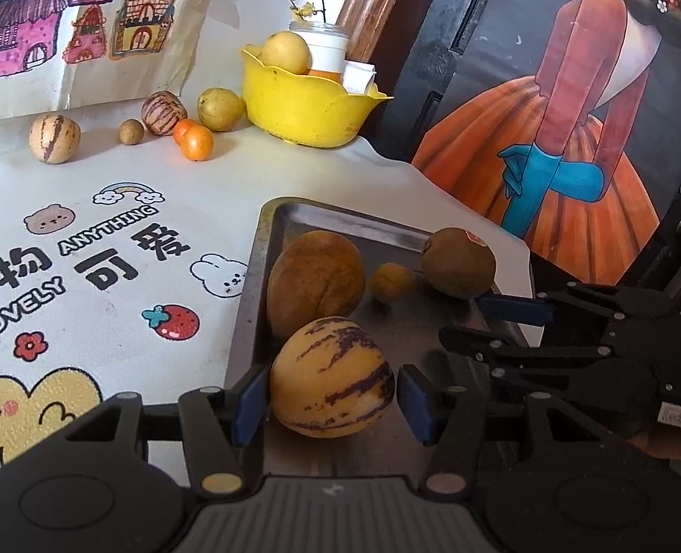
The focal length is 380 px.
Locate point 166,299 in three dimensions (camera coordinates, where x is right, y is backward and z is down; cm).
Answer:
(-9.6, -19.5, 1.3)

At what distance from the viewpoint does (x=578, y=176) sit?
2.276ft

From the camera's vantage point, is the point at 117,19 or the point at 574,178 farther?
the point at 574,178

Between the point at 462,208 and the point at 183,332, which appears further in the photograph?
the point at 462,208

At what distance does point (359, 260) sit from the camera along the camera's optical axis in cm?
21.3

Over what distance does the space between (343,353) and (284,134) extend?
0.378 metres

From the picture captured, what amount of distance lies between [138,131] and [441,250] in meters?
0.304

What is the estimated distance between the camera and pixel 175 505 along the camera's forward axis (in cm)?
4.8

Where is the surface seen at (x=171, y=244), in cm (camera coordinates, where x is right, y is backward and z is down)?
(-11.1, -23.4, -2.1)

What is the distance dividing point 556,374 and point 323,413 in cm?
11.1

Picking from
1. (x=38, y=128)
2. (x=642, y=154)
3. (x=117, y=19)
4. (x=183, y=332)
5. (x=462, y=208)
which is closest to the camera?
(x=183, y=332)

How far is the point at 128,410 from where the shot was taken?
0.081 metres

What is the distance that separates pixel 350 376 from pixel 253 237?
0.169m

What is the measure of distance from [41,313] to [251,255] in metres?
0.136

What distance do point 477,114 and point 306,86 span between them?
18.54 inches

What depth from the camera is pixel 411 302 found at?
27.8cm

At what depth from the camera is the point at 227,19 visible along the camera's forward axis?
40.1cm

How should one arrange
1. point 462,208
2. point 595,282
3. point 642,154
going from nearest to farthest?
point 462,208 < point 642,154 < point 595,282

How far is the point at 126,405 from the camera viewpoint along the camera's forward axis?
8.3 centimetres

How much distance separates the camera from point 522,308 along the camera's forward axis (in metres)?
0.235

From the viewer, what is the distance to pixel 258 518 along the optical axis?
48 millimetres

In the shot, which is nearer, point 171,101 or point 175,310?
point 175,310

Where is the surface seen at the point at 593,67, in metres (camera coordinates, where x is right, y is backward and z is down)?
(0.528, -0.570, -0.435)
